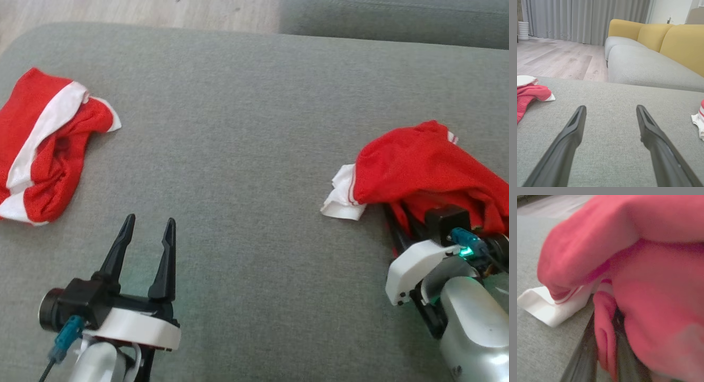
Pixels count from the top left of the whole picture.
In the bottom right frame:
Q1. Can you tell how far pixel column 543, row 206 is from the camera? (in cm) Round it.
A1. 171 cm.

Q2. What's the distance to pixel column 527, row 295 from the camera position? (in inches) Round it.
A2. 4 in.

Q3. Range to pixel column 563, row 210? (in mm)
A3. 1567 mm.

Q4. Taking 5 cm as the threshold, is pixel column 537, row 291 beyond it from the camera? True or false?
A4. True.

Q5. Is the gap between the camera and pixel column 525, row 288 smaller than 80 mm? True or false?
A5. False.

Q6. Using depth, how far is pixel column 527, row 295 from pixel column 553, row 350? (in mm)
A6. 53 mm.

